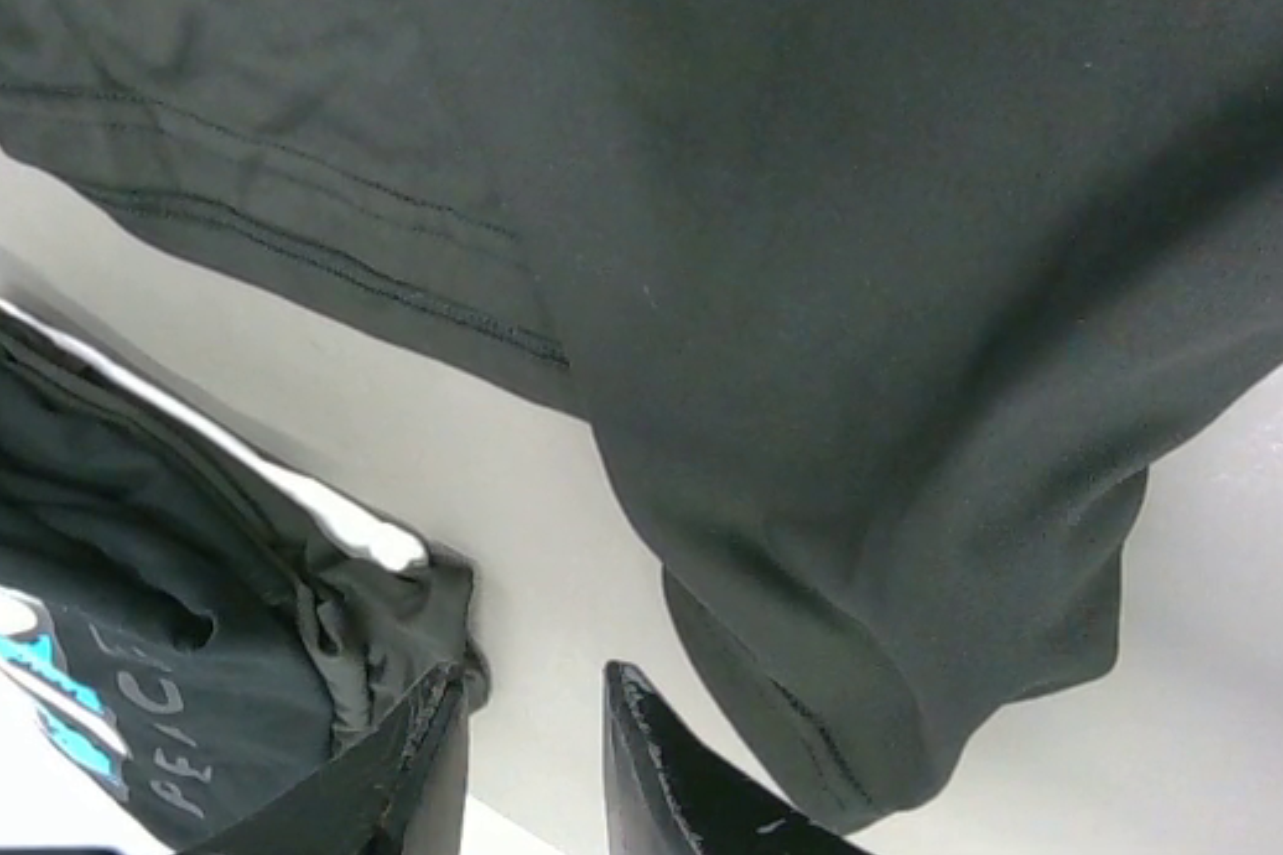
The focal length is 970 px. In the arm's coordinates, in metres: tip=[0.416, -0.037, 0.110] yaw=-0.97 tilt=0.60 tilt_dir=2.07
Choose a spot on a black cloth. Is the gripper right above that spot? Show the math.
Black cloth: at (890, 258)
Spot straight below the gripper: (746, 433)
Error right in the image ≈ 0.017 m
Error up in the image ≈ 0.038 m
Image right, in the arm's axes = (cos(yaw), sin(yaw)) = (cos(-0.97), sin(-0.97)) = (0.565, -0.825)
Image up, in the arm's axes = (-sin(yaw), cos(yaw)) = (0.825, 0.565)
Move = error right × image right + error up × image up = 0.017 × (0.565, -0.825) + 0.038 × (0.825, 0.565) = (0.041, 0.007) m
New position = tip + move = (0.416, -0.037) + (0.041, 0.007) = (0.457, -0.030) m
Distance to move = √(0.041² + 0.007²) = 0.042 m
Lined up (within 0.02 m)? 0.042 ≥ 0.02, so no
